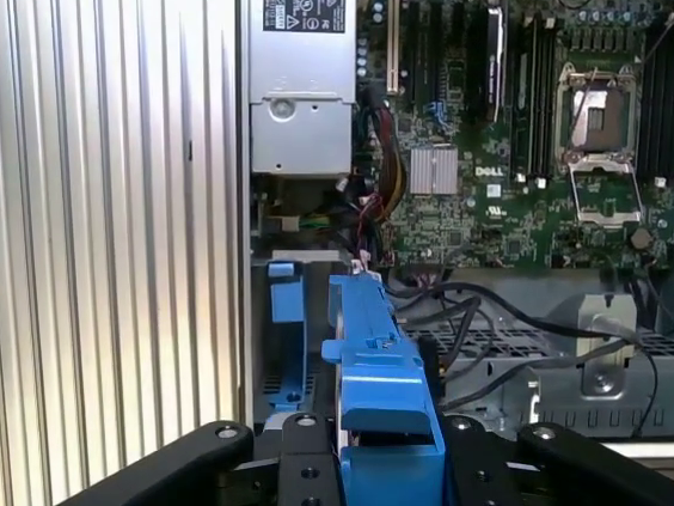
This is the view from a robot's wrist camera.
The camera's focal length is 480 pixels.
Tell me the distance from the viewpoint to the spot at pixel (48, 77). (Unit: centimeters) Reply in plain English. Maybe 46 cm.
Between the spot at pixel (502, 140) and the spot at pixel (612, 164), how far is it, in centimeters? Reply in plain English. 11 cm
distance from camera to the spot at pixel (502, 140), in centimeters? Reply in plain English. Its depth is about 45 cm.
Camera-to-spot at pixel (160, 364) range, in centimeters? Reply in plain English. 50 cm, roughly.
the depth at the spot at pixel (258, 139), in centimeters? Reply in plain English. Around 30 cm.
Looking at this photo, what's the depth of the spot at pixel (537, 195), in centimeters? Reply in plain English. Maybe 46 cm.
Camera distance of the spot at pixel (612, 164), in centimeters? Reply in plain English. The depth is 45 cm.
